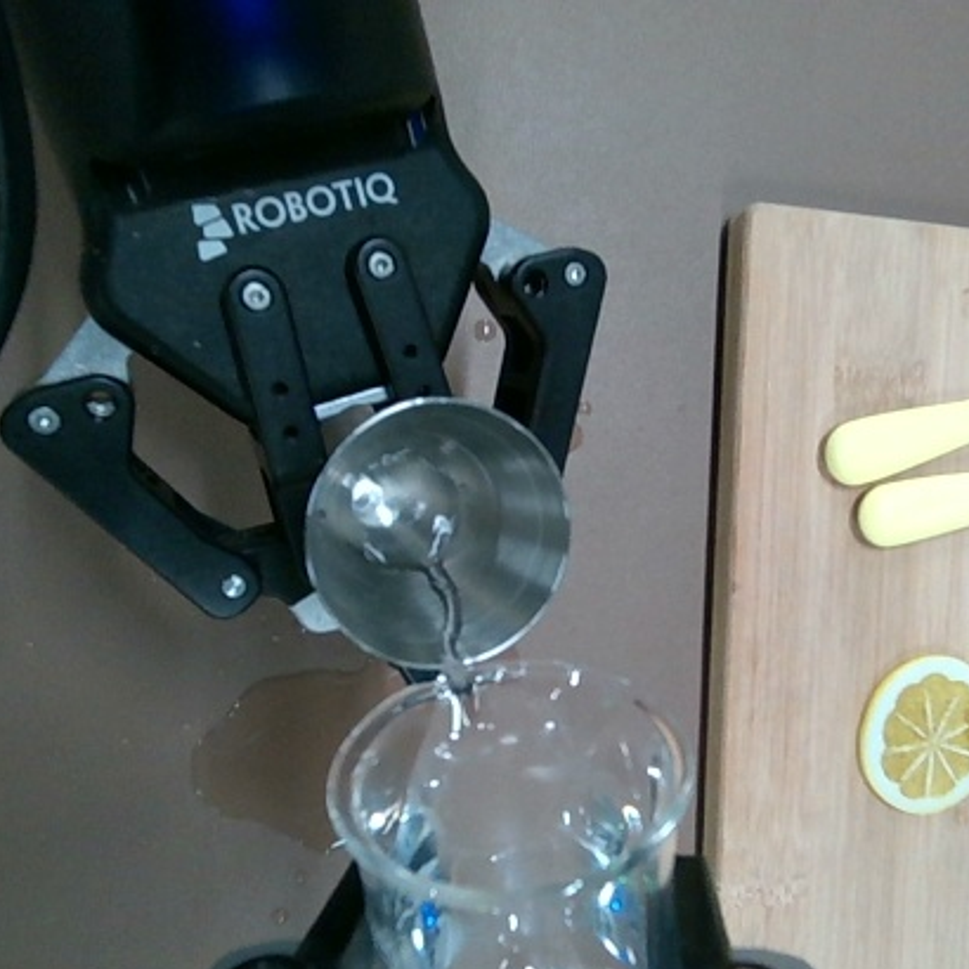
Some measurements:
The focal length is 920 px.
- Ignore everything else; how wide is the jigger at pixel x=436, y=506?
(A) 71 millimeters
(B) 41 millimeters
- (B)
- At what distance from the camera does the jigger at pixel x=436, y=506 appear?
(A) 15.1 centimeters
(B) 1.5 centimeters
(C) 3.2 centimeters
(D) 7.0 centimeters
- (A)
